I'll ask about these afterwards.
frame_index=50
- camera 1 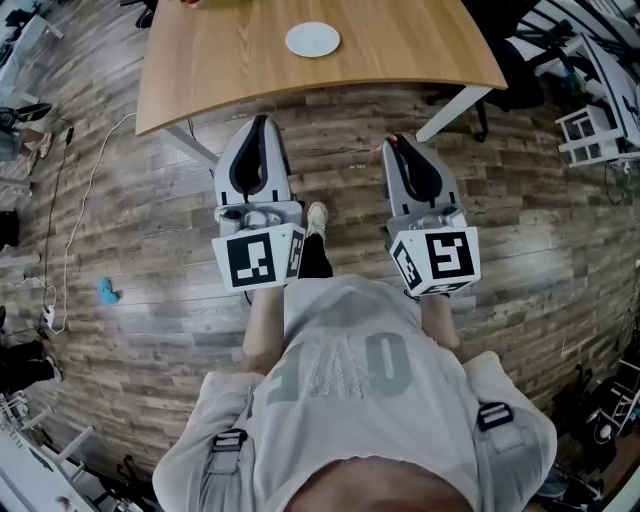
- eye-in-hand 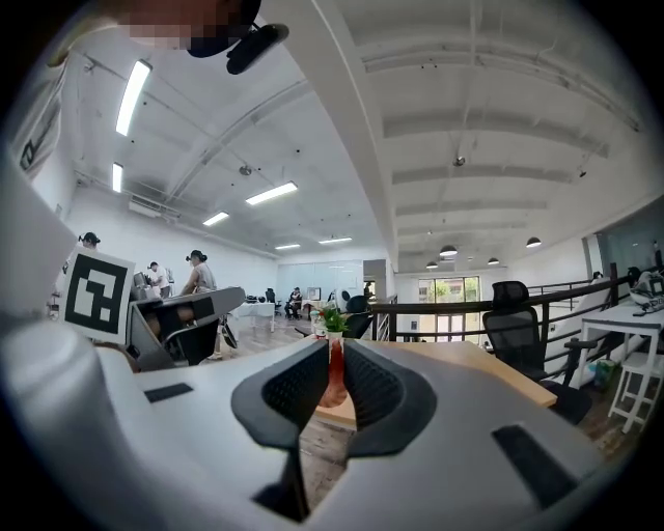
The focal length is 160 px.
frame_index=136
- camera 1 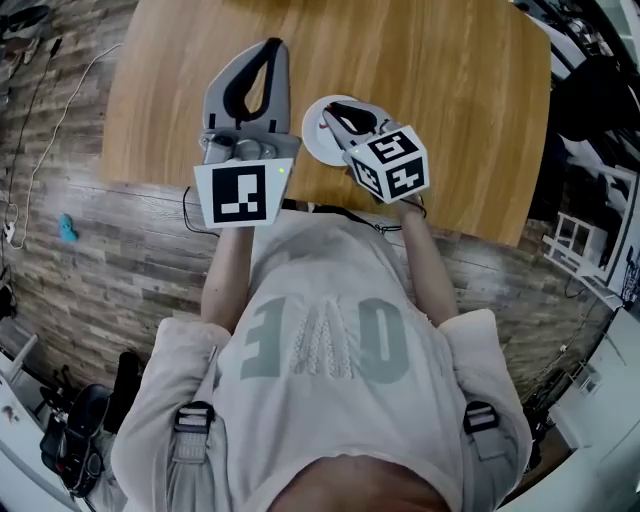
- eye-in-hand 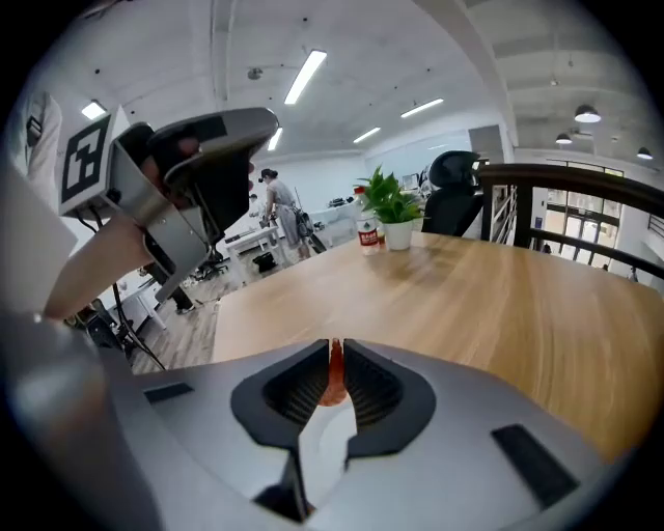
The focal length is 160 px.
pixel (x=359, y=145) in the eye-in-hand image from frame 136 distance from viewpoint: 5.5m
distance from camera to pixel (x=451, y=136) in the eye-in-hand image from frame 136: 3.2m
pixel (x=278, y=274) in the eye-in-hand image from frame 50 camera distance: 7.0m
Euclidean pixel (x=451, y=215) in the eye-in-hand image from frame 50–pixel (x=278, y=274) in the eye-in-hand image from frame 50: 7.2m
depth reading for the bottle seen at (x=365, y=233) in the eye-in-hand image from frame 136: 0.5m
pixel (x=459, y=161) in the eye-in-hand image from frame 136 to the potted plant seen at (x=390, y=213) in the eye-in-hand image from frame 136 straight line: 0.5m
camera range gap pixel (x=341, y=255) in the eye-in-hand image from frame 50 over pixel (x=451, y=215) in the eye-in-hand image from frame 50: 2.2m
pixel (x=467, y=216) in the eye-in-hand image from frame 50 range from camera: 4.2m
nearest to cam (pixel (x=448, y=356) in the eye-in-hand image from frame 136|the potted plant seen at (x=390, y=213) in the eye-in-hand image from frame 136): pixel (x=448, y=356) in the eye-in-hand image from frame 136
